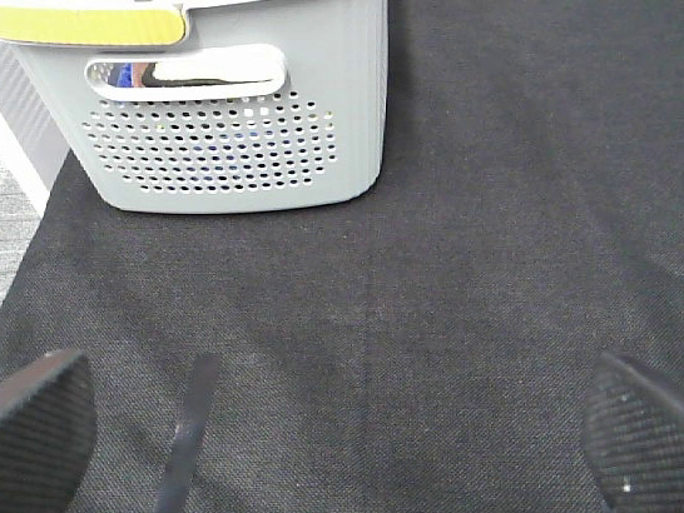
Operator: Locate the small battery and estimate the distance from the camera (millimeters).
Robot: I can't tell, because I don't see any small battery.
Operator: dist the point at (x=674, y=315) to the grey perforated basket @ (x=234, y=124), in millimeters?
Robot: 310 mm
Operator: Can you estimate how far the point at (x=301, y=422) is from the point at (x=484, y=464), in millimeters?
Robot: 108 mm
